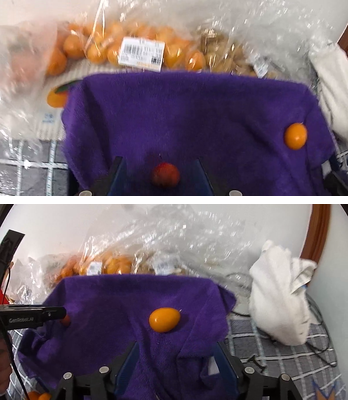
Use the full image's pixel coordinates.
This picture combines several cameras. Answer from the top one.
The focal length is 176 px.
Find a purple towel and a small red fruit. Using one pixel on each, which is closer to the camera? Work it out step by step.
Purple towel: pixel (192, 112), depth ≈ 19.5 cm
Small red fruit: pixel (165, 174), depth ≈ 13.9 cm
Depths: 13.9 < 19.5
Closer: small red fruit
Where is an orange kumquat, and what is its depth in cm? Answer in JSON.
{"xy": [295, 136], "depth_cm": 17.0}
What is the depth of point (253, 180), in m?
0.161
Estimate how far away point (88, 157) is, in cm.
13.5
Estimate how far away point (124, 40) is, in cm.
21.3
